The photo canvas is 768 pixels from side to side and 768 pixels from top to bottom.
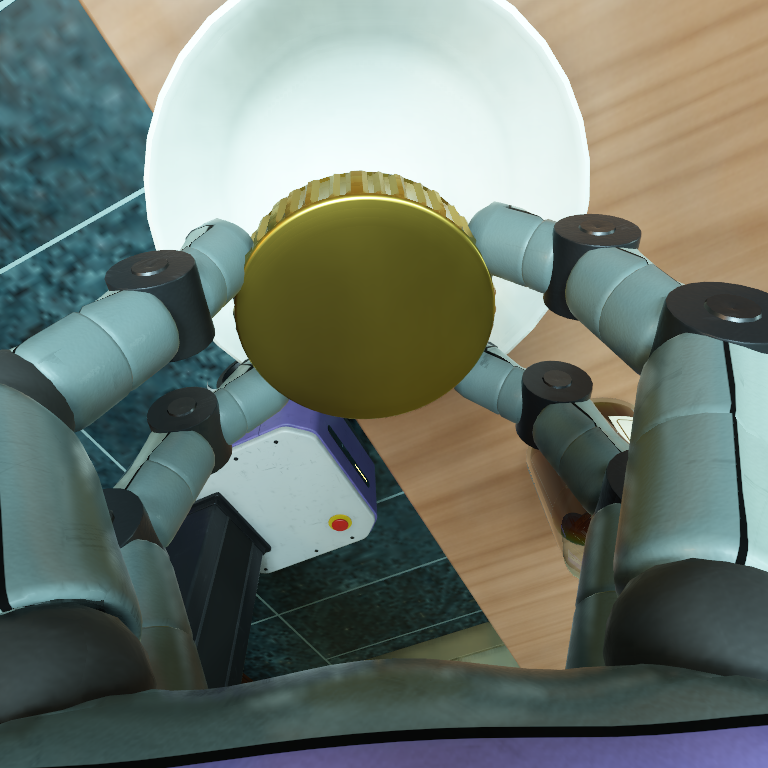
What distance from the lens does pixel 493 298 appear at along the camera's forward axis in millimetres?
123

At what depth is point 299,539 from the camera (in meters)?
1.10

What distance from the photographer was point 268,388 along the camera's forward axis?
0.14m

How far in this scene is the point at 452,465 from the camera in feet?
1.03

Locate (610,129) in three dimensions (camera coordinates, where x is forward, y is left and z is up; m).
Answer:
(0.216, -0.091, 0.103)

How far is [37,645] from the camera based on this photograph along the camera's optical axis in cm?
4.3

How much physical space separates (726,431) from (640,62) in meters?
0.20

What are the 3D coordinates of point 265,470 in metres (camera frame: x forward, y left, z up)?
(0.994, 0.220, -0.160)

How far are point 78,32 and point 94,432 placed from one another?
799 millimetres

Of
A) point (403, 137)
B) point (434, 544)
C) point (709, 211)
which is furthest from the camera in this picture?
point (434, 544)

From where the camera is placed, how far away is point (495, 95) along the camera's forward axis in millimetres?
182

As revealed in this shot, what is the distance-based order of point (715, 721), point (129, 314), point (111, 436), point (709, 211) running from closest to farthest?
point (715, 721) → point (129, 314) → point (709, 211) → point (111, 436)

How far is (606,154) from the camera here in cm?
22.1

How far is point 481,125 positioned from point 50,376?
17.0 cm

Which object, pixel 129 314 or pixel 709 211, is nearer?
pixel 129 314

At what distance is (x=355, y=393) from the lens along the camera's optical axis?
13.8 centimetres

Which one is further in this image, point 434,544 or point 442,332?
point 434,544

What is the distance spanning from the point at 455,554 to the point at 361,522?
749 millimetres

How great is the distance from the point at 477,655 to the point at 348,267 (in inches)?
71.99

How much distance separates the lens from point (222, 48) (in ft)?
0.50

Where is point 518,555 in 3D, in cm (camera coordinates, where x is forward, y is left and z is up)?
(36.5, -9.2, -11.7)

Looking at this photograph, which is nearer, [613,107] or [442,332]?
[442,332]

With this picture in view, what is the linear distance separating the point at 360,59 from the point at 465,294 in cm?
11.1
